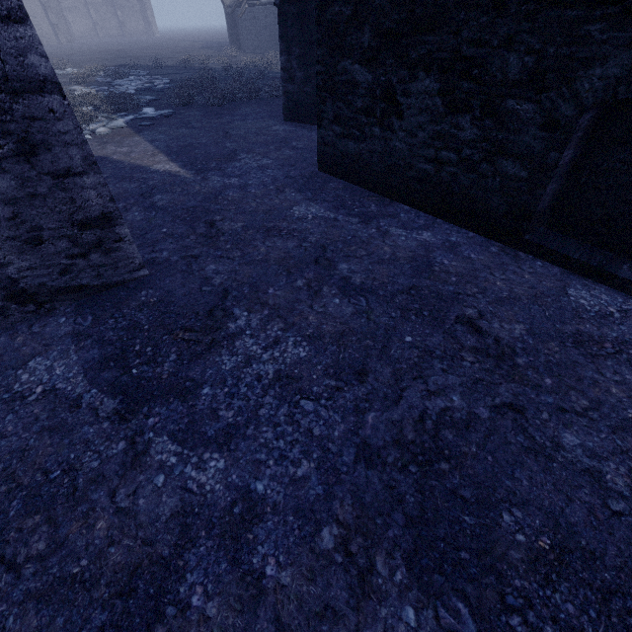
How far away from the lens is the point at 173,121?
27.8 feet

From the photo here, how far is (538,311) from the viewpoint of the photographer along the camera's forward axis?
2.80m

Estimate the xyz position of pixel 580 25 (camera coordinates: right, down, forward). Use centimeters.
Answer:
(200, -220, 239)

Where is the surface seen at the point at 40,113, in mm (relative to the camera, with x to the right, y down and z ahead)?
(-1936, -1429, 2225)

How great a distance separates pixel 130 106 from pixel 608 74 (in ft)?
38.1

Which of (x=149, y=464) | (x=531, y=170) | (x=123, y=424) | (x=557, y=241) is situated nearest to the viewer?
(x=149, y=464)

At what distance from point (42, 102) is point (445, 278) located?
3.54m

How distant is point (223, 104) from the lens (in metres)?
9.98

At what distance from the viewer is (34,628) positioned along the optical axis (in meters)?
1.39

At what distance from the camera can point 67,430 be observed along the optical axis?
6.81 feet

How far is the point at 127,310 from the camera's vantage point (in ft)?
9.61

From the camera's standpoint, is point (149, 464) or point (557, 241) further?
point (557, 241)

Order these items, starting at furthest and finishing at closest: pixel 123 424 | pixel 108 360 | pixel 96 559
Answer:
pixel 108 360
pixel 123 424
pixel 96 559

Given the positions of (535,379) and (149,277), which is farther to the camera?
(149,277)

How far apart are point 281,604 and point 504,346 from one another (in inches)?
88.6

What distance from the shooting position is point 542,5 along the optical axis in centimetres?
250

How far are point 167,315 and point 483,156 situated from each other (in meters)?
3.58

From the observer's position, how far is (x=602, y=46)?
2.36m

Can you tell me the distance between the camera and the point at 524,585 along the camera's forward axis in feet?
4.81

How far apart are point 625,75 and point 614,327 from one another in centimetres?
191

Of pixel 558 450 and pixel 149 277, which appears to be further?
pixel 149 277

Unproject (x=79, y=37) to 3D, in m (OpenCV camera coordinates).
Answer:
(-42.22, -49.80, 56.41)

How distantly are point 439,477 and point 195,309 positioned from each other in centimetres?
235
